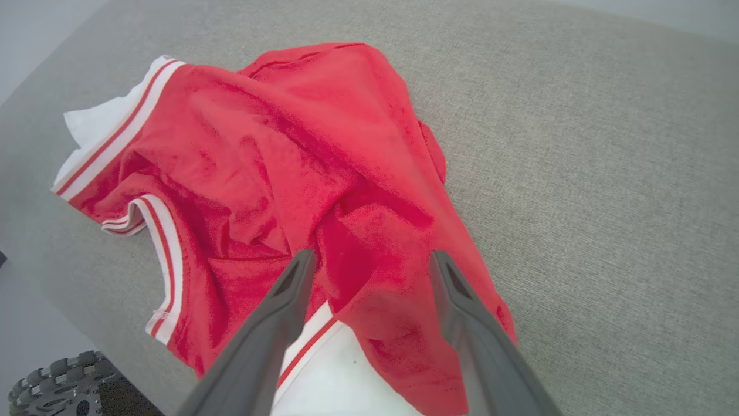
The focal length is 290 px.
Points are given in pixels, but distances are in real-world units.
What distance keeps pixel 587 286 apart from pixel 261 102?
0.224m

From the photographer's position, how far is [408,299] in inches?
5.22

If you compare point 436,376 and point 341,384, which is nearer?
point 436,376

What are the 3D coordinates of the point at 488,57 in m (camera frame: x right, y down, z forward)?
(0.101, -0.129, 0.247)

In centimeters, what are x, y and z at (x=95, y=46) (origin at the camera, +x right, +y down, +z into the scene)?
(-36.5, -21.6, 36.7)

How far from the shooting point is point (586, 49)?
24.3cm

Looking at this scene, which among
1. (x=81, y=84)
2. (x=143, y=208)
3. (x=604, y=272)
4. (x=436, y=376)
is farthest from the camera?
(x=81, y=84)

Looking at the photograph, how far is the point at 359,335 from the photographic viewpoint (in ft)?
0.499

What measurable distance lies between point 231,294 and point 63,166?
0.208 meters

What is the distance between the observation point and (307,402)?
0.567 feet

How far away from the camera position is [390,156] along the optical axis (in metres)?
0.144

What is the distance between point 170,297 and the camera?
196mm

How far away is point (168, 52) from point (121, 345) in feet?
1.007

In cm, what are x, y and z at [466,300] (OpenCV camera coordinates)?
(2.7, 2.6, 8.2)

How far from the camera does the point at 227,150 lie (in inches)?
7.54

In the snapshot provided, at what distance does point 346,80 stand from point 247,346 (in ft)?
0.541

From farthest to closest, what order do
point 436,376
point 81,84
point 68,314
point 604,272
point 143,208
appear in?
1. point 81,84
2. point 68,314
3. point 143,208
4. point 604,272
5. point 436,376

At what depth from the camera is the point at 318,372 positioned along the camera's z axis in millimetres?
177

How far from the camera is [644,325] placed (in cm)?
15.9

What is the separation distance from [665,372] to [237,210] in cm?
25.8

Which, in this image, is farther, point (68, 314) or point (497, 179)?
point (68, 314)

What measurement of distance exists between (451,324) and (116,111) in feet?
1.210
